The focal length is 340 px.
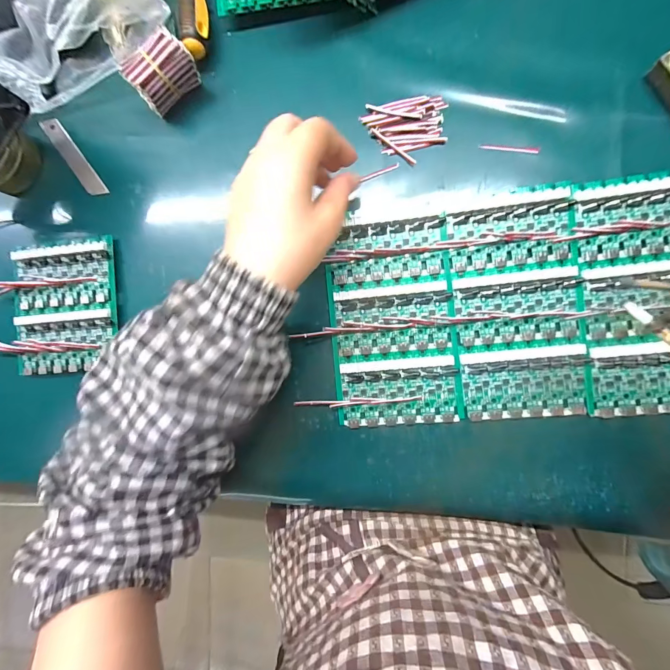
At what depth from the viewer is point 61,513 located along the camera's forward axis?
19.8cm

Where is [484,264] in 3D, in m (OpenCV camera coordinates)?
(0.126, -0.059, 0.284)

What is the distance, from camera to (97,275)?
31.8 centimetres

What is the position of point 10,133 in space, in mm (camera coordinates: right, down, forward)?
(-289, -180, 301)

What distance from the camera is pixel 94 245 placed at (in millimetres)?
313

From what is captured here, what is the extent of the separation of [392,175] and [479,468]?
10.33 inches

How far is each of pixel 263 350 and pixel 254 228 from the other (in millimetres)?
72

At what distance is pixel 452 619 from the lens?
0.205 metres

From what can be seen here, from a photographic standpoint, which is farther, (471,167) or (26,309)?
(26,309)

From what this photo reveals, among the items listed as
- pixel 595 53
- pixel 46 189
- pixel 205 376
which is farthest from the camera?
pixel 46 189

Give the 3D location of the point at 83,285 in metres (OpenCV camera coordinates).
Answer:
(-0.237, -0.047, 0.318)

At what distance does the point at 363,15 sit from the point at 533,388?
13.84 inches

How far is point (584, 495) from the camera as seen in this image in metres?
0.277

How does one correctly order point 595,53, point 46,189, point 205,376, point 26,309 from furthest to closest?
1. point 46,189
2. point 26,309
3. point 595,53
4. point 205,376

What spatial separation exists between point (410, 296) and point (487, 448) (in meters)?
0.143

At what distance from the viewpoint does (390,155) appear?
0.295 metres

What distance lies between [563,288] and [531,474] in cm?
15.6

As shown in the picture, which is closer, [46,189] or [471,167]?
[471,167]

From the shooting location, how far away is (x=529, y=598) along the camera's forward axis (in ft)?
0.756

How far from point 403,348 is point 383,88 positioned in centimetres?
22.8

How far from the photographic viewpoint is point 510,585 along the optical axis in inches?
9.40

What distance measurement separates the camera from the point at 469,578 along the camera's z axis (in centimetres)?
25.6
